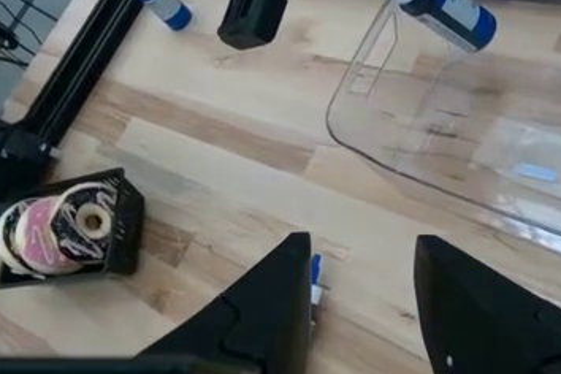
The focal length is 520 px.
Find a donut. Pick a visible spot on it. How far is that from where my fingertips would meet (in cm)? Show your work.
Where the fingertips would meet: at (366, 255), depth ~ 10.9 cm
Donut: at (84, 206), depth ~ 52.8 cm
Forward = object depth - fingertip depth = 52.8 - 10.9 = 41.9 cm
Right of the fingertips ~ -24.7 cm
Down from the fingertips ~ 2.2 cm
Total distance = sqrt(forward**2 + right**2 + down**2) = sqrt(41.9**2 + (-24.7)**2 + 2.2**2) = 48.7 cm
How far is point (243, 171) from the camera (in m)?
0.536
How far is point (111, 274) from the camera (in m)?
0.517
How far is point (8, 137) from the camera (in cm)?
66.1
